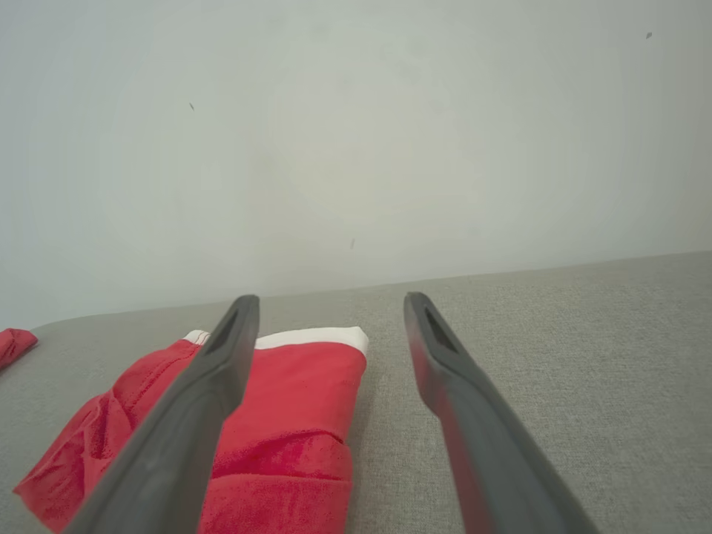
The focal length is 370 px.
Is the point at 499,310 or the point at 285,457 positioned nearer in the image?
the point at 285,457

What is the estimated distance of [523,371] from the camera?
0.252 metres

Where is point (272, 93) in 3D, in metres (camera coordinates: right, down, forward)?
(-0.110, -0.229, 0.471)

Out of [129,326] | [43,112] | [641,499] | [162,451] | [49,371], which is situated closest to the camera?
[162,451]

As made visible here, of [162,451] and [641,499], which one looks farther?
[641,499]

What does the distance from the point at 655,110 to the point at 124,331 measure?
0.682 metres

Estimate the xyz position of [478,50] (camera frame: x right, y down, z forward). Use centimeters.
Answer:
(14.1, -24.9, 41.7)

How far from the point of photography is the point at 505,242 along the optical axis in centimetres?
51.2

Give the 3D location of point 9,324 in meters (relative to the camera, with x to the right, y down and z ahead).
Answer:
(-0.807, 0.134, 0.789)

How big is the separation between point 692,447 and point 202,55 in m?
0.599

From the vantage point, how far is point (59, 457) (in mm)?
175

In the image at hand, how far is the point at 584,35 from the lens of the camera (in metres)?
0.395

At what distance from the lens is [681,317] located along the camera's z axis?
10.72 inches

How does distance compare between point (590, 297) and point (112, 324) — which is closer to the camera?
point (590, 297)

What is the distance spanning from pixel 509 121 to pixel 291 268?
1.217ft

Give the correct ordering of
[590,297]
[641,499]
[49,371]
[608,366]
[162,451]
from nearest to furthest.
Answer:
[162,451]
[641,499]
[608,366]
[590,297]
[49,371]

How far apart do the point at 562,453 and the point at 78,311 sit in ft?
2.833

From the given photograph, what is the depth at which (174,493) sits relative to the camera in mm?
57

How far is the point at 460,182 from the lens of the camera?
1.596ft

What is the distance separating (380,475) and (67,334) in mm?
483

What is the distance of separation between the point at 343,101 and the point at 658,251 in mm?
459

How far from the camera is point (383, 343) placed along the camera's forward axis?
309mm

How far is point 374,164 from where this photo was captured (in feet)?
1.616
